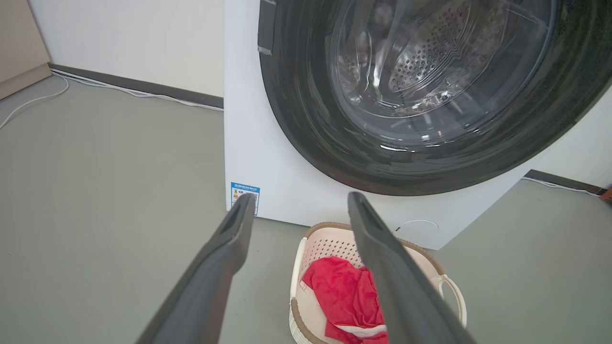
depth of point (416, 193) (meters) = 0.528
point (284, 277) distance from lens (meters) = 0.588
distance between point (416, 193) and point (284, 277) (meters) = 0.378
point (334, 244) z-depth (meters) = 0.569
